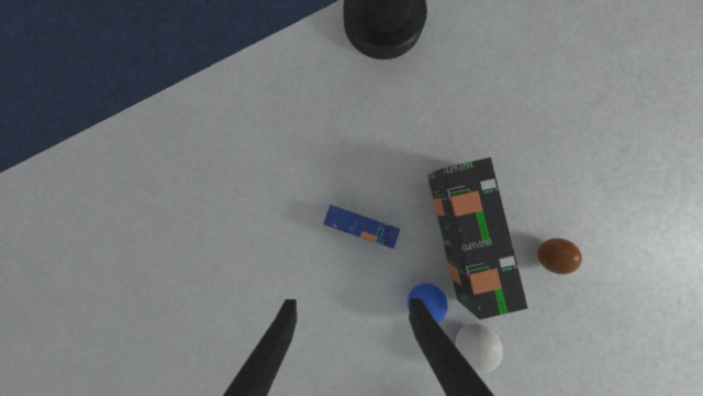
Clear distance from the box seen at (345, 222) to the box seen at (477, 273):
4.5 cm
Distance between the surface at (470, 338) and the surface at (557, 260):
11.4 cm
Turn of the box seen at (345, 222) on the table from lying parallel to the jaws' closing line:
19°
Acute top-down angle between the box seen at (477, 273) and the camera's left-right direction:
77°
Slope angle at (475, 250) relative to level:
0°
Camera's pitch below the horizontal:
88°
